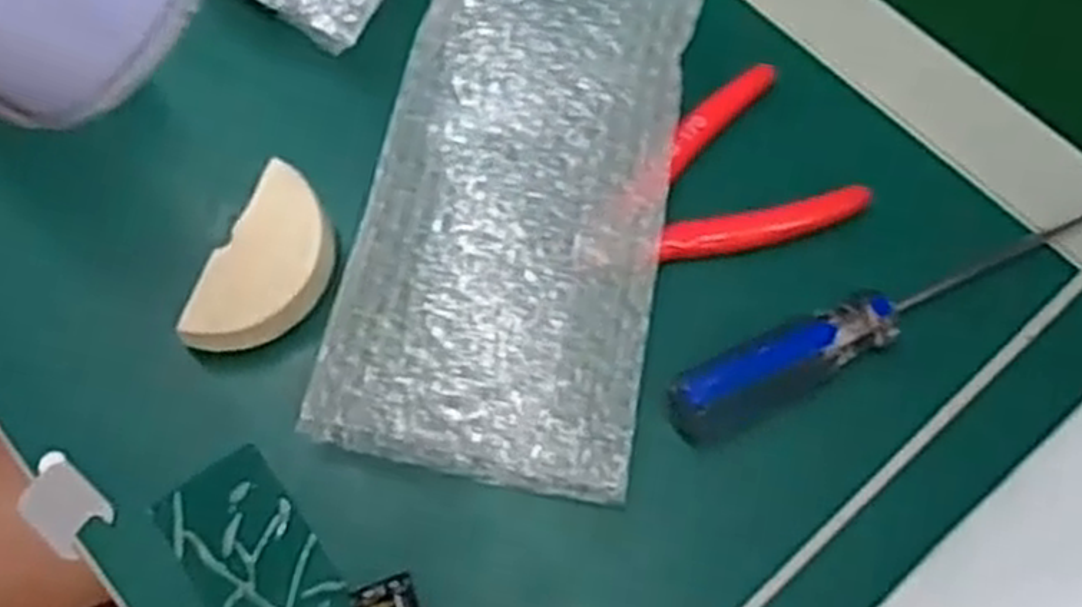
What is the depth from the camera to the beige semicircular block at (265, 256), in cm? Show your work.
Edges: (304, 175), (194, 351)
Actual size across the view ≈ 7.9 cm
Apparent size = √((304 - 194)² + (351 - 175)²) = 208 px
Focal length ≈ 1120 px
Distance = focal length · actual size / apparent size = 1120 · 7.9 / 208 = 42.5 cm
